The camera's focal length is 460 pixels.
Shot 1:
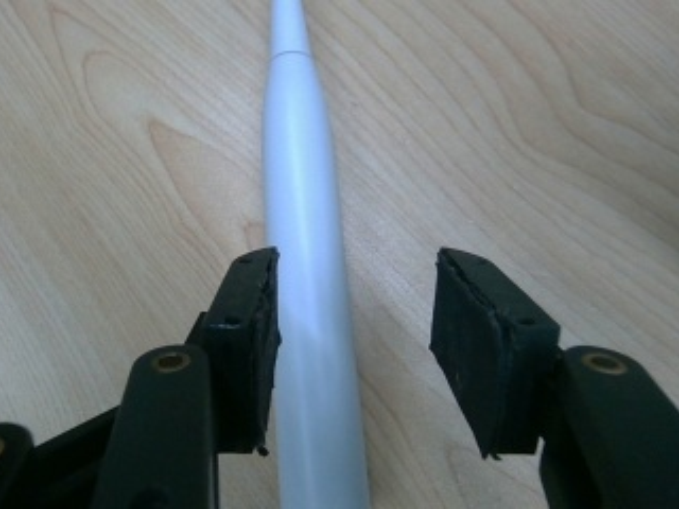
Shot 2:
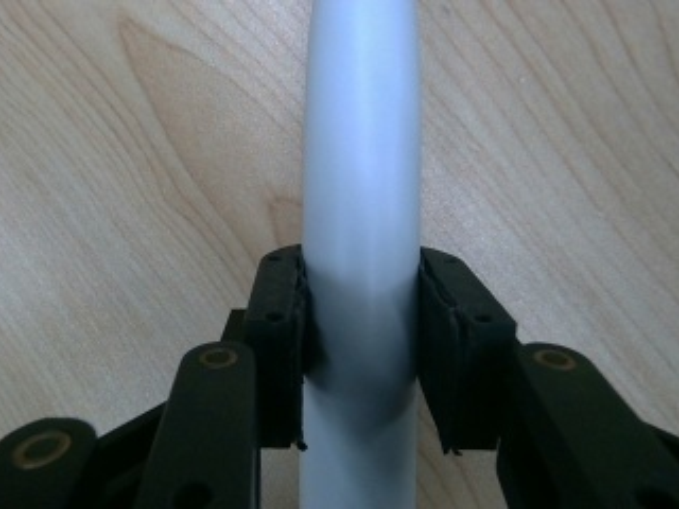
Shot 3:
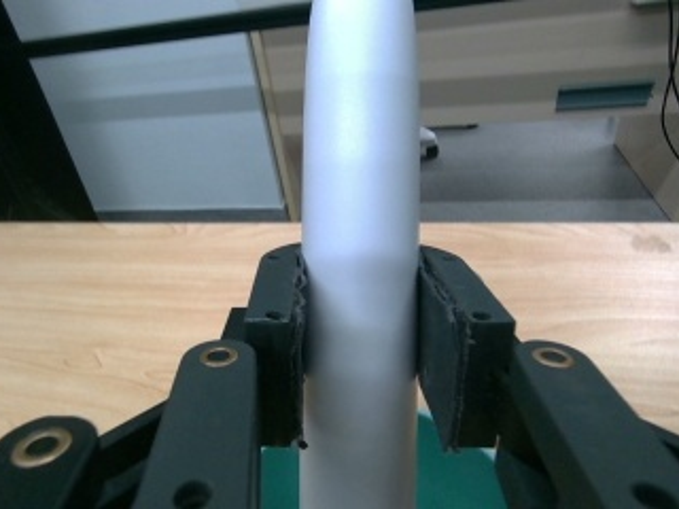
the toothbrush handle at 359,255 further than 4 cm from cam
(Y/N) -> Y
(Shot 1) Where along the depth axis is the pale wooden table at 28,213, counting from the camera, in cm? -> 16.3 cm
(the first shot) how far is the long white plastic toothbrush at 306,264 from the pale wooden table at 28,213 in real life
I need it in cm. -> 10.8 cm
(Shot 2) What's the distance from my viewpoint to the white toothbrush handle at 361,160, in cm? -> 8.1 cm
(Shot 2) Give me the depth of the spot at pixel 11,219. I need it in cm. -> 11.0 cm
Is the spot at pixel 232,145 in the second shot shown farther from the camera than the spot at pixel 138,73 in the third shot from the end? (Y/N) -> N
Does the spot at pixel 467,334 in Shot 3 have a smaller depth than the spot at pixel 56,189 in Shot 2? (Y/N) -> Y
